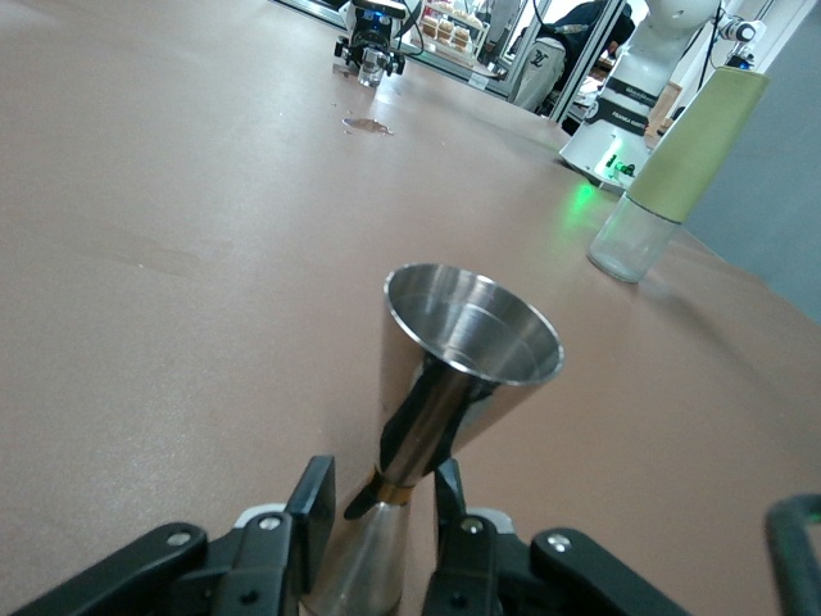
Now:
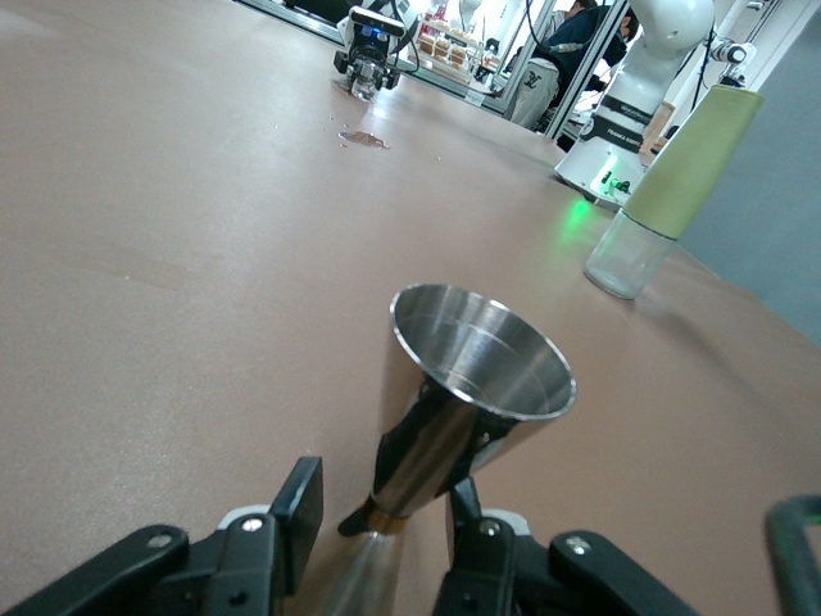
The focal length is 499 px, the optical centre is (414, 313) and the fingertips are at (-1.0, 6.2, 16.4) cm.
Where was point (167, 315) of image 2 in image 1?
[180, 301]
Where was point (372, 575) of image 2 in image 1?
[380, 545]
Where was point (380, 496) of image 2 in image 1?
[388, 469]
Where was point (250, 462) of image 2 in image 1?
[264, 441]
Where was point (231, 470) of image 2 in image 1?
[247, 449]
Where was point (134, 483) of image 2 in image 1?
[155, 460]
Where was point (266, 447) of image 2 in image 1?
[279, 427]
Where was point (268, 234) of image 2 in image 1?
[276, 221]
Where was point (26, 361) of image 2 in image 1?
[49, 346]
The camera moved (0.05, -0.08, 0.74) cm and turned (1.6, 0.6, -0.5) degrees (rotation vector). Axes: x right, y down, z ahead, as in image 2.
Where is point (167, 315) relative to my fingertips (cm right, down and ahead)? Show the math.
Same point in image 1: (180, 301)
Lens distortion: small
With the camera's turn undone = (180, 301) rotated by (-1.6, -0.6, 0.5) degrees = (174, 313)
Shift in x = 174 - 167 = 7 px, too small to triangulate
Depth ~ 25.7 cm
Right of the camera = (x - centre x) * depth / focal length = (167 - 414) * 25.7 / 499 = -12.7 cm
Down from the camera = (y - centre y) * depth / focal length = (315 - 313) * 25.7 / 499 = 0.1 cm
Offset = (right, down, depth) - fingertips = (-12.7, 0.1, 25.7) - (-1.0, 6.2, 16.4) = (-11.7, -6.1, 9.3) cm
Is that point where the fingertips would close? no
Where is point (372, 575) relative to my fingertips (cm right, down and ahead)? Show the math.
Same point in image 1: (380, 545)
Lens distortion: small
With the camera's turn undone = (380, 545) rotated by (-1.6, -0.6, 0.5) degrees = (372, 562)
Shift in y = 562 - 575 = -13 px
Pixels from centre = 562 - 313 = 249 px
Depth = (focal length * move down - pixels from centre * move ahead) / shift = (499 * (-0.08) - 249 * 0.74) / (-13) = (-39.92 - 184.26) / (-13) = -224.18 / (-13) = 17.2 cm
Right of the camera = (x - centre x) * depth / focal length = (372 - 414) * 17.2 / 499 = -1.4 cm
Down from the camera = (y - centre y) * depth / focal length = (575 - 313) * 17.2 / 499 = 9.0 cm
Offset = (right, down, depth) - fingertips = (-1.4, 9.0, 17.2) - (-1.0, 6.2, 16.4) = (-0.4, 2.8, 0.8) cm
Is that point where the fingertips would close? no
